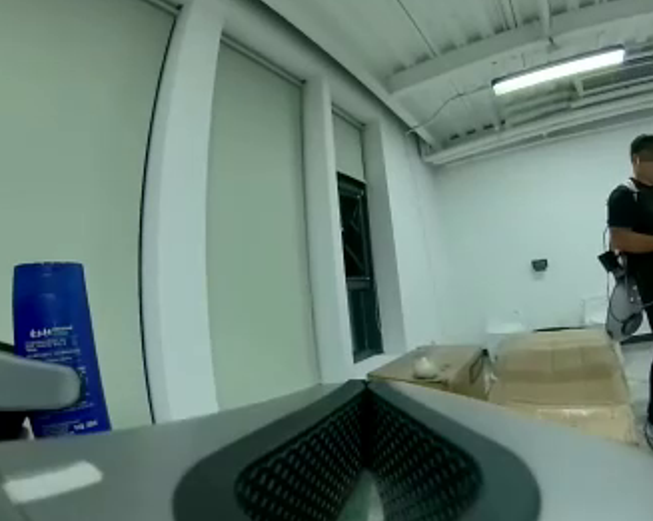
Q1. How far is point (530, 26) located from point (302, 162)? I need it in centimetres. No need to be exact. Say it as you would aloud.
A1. One hundred ninety-nine centimetres

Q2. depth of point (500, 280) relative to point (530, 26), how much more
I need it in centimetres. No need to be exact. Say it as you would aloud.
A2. One hundred forty-nine centimetres

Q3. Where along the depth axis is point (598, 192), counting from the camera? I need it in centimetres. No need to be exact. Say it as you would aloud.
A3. Two hundred thirty-four centimetres

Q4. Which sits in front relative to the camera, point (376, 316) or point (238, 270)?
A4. Point (238, 270)

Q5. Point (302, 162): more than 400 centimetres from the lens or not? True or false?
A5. False

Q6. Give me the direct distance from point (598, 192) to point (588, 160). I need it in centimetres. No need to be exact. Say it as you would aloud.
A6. Thirty-eight centimetres

